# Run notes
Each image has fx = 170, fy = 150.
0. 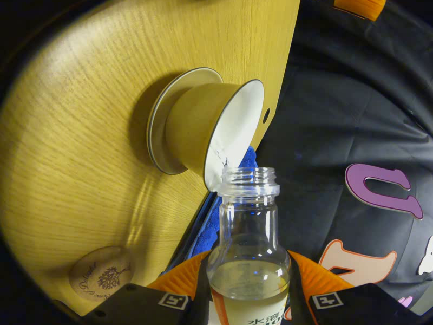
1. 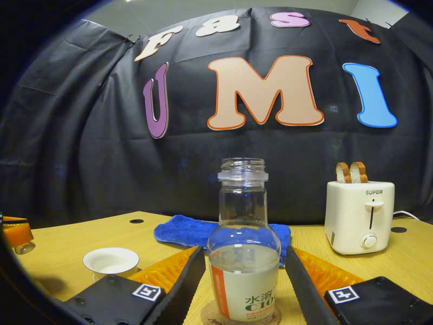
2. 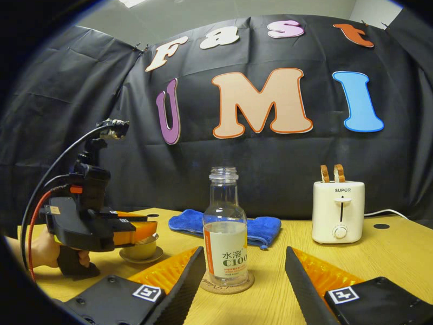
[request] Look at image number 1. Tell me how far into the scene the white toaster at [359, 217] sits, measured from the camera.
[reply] Roughly 23.9 cm
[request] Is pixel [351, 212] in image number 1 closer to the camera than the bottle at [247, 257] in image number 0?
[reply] Nope
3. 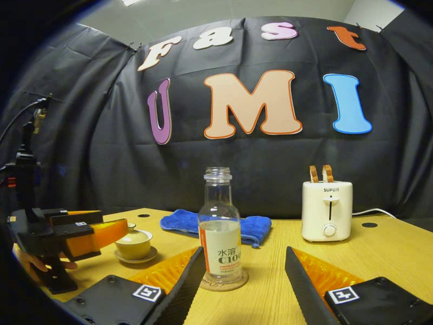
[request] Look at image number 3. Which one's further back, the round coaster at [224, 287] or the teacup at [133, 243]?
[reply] The teacup
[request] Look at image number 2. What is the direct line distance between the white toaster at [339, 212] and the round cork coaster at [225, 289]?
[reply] Roughly 32.5 cm
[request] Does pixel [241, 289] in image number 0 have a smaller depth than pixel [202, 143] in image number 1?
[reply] Yep
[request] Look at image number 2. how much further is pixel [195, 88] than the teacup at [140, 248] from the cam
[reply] Roughly 42.4 cm
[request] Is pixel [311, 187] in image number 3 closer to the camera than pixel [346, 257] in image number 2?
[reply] Nope
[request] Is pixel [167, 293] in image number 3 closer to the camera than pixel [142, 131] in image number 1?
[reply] Yep
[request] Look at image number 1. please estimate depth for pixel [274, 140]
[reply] Roughly 57.0 cm
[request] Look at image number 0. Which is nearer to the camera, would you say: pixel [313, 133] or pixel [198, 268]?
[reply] Pixel [198, 268]
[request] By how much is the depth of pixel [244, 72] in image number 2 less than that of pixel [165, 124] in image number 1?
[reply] 14.7 cm
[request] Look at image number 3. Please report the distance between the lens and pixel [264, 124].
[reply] Roughly 56.9 cm
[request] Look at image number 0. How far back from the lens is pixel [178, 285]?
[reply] Roughly 7.1 cm
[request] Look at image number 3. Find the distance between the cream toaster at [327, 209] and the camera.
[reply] Roughly 32.4 cm
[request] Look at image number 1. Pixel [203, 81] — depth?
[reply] Roughly 66.8 cm
